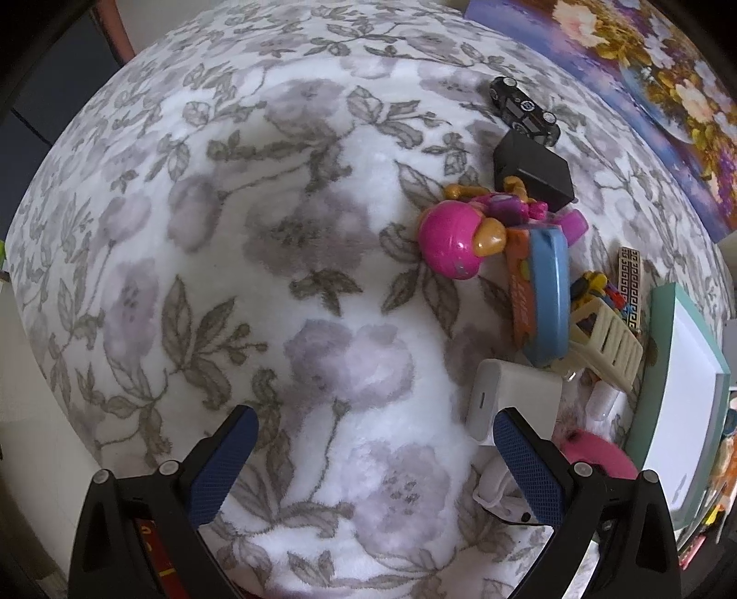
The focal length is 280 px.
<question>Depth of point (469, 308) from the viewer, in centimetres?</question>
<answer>14.6 centimetres</answer>
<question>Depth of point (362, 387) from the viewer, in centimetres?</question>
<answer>13.6 centimetres</answer>
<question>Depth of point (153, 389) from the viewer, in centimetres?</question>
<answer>12.6 centimetres</answer>
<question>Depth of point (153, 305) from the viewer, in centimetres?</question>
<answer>13.2 centimetres</answer>
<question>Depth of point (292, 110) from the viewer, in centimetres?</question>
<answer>15.5 centimetres</answer>
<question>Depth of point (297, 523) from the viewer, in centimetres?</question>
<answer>12.3 centimetres</answer>
